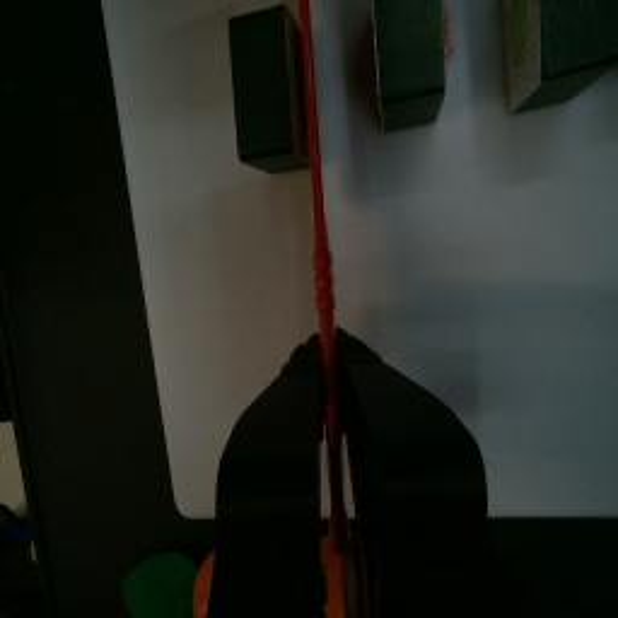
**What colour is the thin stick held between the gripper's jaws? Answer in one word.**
Red

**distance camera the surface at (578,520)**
15.7 cm

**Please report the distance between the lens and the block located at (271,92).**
12.8 cm

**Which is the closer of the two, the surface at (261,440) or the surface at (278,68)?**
the surface at (261,440)

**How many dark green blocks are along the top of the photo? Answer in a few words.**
Three dark green blocks

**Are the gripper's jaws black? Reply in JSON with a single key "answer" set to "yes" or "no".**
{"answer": "yes"}

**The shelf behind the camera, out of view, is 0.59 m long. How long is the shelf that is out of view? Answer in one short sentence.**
The shelf is 0.59 m long.

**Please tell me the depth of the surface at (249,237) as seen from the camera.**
18.1 cm

